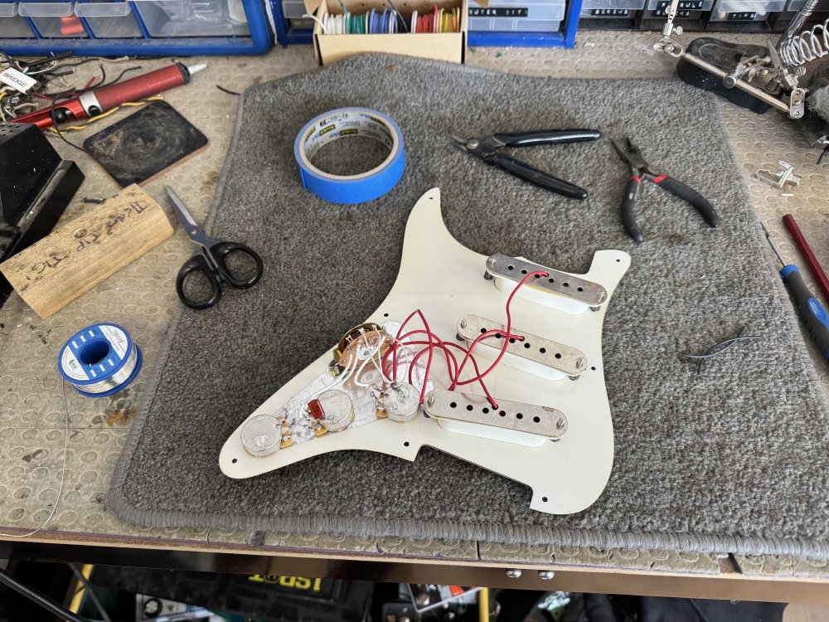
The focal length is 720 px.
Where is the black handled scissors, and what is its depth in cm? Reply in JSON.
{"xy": [213, 261], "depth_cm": 56.4}
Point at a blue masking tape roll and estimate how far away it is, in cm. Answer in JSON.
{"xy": [346, 129], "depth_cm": 63.3}
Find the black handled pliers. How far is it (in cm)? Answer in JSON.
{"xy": [521, 167], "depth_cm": 60.1}
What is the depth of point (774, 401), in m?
0.496
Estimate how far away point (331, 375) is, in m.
0.500
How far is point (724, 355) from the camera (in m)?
0.515
